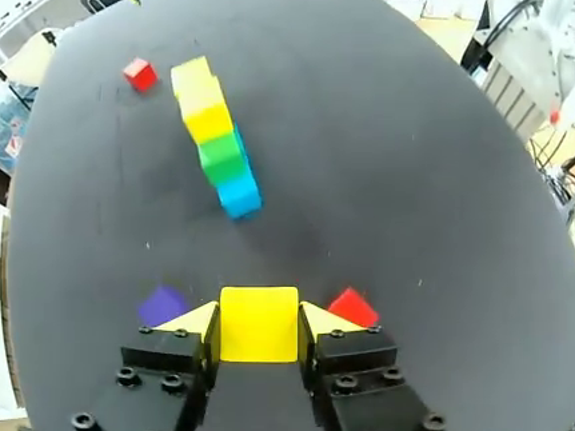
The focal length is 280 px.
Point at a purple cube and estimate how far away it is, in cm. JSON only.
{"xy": [163, 306], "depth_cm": 19.2}
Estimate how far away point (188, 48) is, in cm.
36.5
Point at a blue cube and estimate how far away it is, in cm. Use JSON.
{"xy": [238, 194], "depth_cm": 21.9}
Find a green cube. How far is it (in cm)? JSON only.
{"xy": [223, 160], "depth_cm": 20.0}
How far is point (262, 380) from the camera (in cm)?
18.5
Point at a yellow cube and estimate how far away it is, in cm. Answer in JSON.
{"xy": [259, 320], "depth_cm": 10.7}
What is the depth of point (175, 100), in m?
0.32
